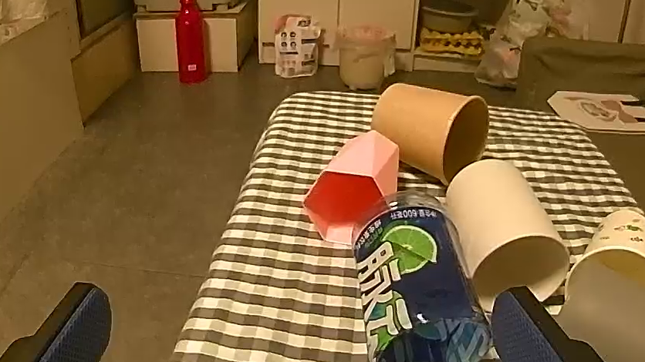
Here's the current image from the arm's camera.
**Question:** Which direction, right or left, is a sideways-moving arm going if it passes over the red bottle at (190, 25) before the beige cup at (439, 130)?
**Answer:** Right.

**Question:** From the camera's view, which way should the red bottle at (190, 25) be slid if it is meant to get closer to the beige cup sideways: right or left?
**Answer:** Right.

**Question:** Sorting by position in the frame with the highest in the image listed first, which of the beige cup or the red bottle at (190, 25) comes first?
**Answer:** The red bottle.

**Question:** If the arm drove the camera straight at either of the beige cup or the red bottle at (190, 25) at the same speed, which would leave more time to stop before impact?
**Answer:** The red bottle.

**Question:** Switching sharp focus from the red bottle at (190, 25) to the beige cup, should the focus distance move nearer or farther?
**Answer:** Nearer.

